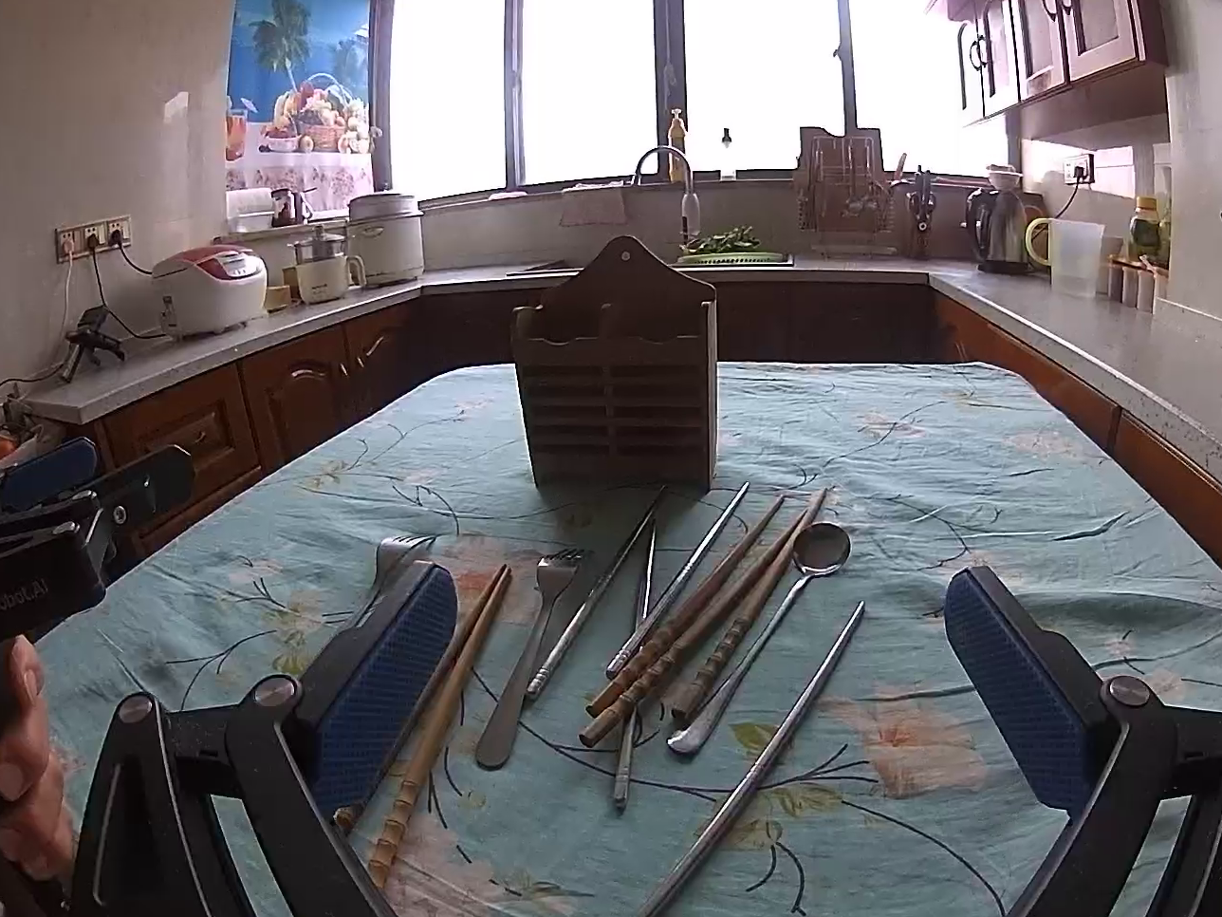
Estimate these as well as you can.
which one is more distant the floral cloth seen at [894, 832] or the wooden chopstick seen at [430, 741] The more distant is the wooden chopstick.
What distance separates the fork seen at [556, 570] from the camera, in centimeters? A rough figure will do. About 33 centimetres.
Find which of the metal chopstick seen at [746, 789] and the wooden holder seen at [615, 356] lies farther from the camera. The wooden holder is farther.
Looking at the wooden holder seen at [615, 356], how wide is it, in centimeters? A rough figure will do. I'd estimate 15 centimetres.
